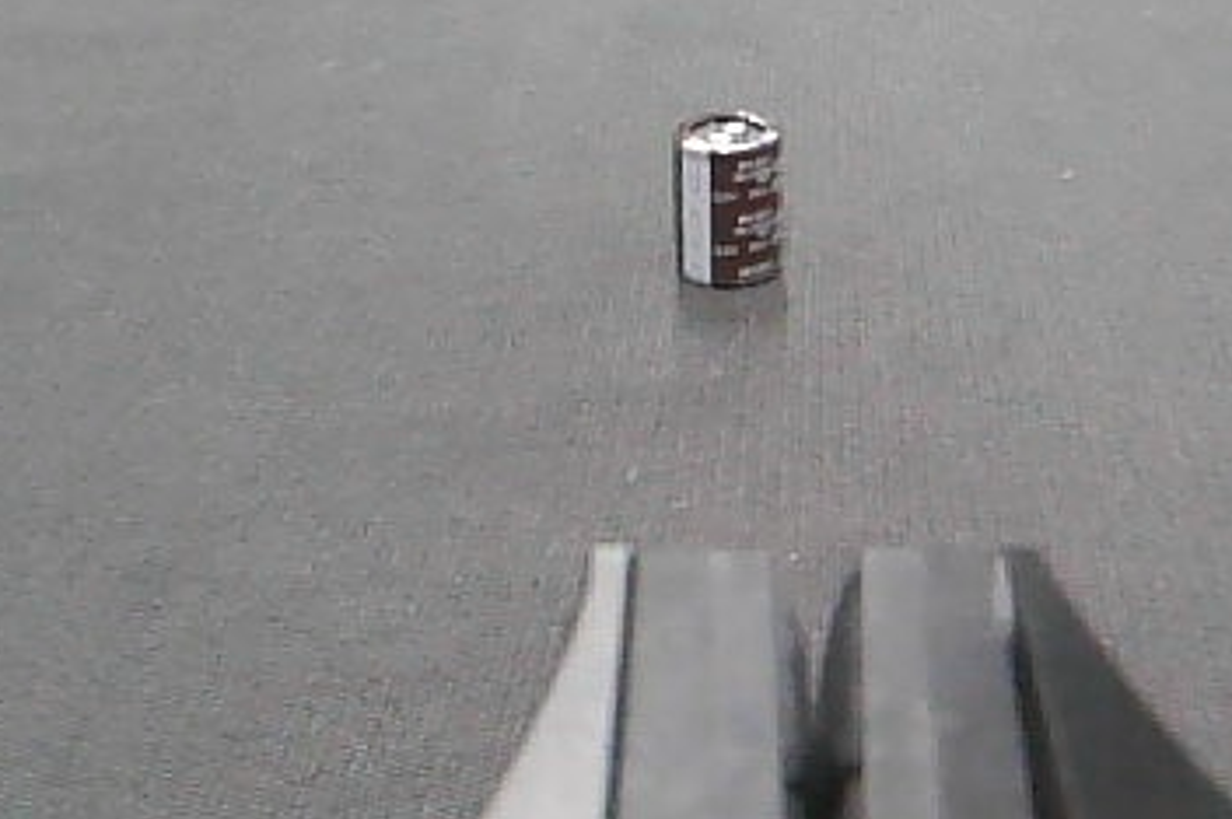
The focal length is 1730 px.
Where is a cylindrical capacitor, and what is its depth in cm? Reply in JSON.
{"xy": [729, 197], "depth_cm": 46.6}
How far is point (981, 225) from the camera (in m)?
0.518
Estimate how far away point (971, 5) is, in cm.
70.1
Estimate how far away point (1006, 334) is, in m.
0.460
